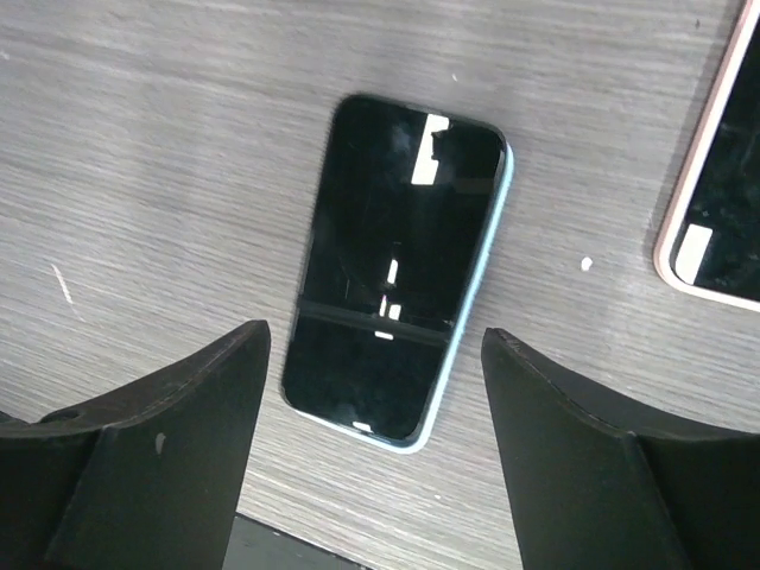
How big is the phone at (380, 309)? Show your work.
Actual span ≈ 15.0 cm
Edge pixels: (349, 433), (431, 110)
Apparent span = √((431 − 349)² + (433 − 110)²) = 333 px
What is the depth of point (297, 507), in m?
0.256
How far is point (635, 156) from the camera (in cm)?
18.3
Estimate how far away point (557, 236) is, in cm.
19.6
